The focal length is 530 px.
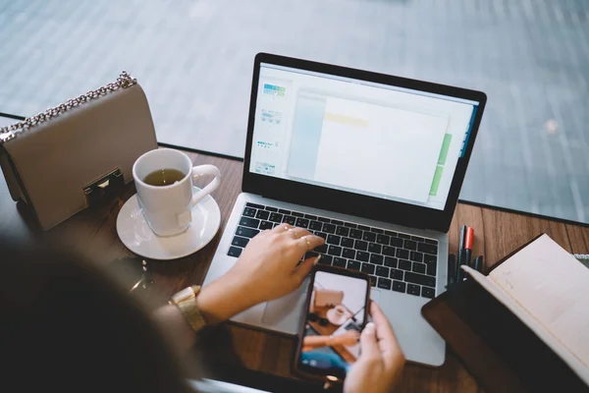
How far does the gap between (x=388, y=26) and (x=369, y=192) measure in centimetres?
165

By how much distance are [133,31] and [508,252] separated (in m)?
1.77

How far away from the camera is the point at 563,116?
1983 millimetres

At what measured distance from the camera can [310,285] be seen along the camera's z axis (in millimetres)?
827

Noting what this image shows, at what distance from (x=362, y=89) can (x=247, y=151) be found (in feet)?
0.76

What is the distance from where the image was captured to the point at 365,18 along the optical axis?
2416mm

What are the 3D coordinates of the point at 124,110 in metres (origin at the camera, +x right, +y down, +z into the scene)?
(-0.30, -0.15, 0.92)

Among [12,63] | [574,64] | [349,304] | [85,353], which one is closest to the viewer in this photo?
[85,353]

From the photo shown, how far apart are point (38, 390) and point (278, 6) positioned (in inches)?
90.9

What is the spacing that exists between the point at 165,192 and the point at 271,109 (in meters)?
0.23

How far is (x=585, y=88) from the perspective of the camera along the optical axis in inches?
83.8

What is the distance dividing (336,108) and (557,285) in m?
0.45

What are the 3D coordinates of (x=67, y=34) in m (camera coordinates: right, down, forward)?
(-0.90, -0.64, 2.10)

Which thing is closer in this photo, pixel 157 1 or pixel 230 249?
pixel 230 249

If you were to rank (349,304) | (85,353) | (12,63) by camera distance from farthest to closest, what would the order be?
(12,63)
(349,304)
(85,353)

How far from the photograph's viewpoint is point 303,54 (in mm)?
2172

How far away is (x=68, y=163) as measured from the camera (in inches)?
34.6

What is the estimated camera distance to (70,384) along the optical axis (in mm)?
378

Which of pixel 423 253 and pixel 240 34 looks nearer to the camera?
pixel 423 253

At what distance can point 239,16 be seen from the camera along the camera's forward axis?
7.69ft

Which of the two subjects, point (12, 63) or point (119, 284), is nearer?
point (119, 284)

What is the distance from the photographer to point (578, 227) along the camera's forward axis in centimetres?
103

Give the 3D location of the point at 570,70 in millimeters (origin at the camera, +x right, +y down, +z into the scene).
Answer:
(1167, -533, 2234)
